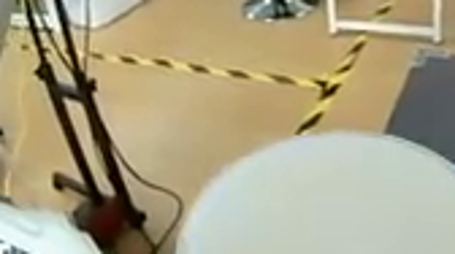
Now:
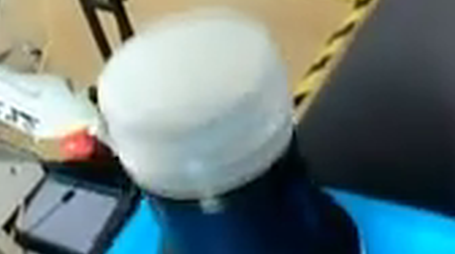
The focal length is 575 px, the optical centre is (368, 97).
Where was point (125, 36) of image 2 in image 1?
[99, 134]
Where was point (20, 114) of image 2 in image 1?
[20, 252]
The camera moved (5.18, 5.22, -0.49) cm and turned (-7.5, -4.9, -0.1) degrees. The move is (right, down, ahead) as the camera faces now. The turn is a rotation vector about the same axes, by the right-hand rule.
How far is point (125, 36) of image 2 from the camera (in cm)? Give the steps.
Same point in image 1: (99, 134)
Lens distortion: too large to triangulate
Depth ≈ 132.8 cm
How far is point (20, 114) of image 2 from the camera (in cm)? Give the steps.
Same point in image 1: (20, 252)
Lens distortion: too large to triangulate
Depth ≈ 40.8 cm
